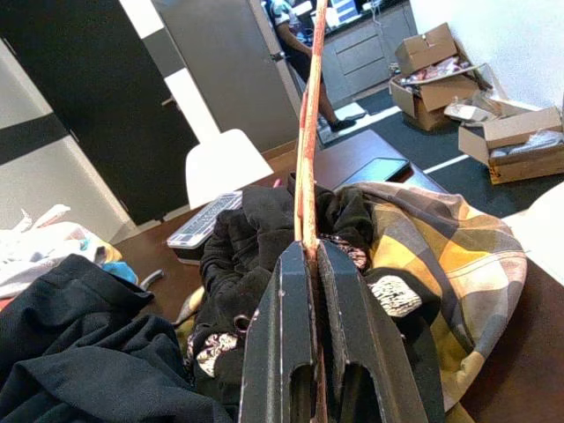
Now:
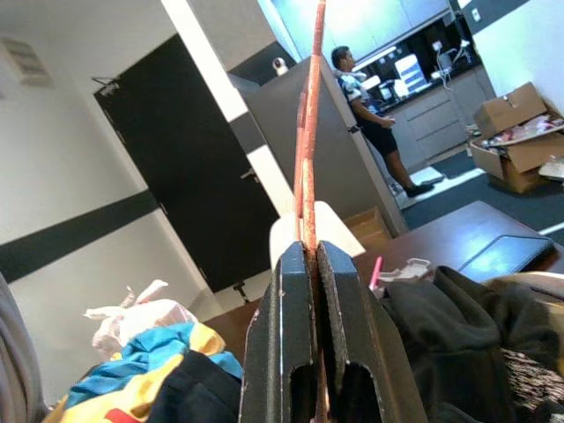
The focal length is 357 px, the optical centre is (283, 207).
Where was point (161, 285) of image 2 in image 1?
[63, 210]
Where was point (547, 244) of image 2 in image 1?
[405, 164]
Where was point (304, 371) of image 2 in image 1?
on the gripper
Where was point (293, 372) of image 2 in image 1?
on the gripper
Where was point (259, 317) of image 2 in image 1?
on the gripper
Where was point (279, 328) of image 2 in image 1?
on the gripper
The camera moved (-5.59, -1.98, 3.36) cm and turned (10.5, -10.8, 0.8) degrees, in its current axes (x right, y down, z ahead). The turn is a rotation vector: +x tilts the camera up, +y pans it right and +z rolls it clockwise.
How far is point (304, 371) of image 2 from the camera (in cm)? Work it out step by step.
Same point in image 1: it moves with the camera, so can't triangulate
Depth by eye ≈ 6.5 cm
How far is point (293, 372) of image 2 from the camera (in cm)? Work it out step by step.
Same point in image 1: it moves with the camera, so can't triangulate
Depth by eye ≈ 6.5 cm
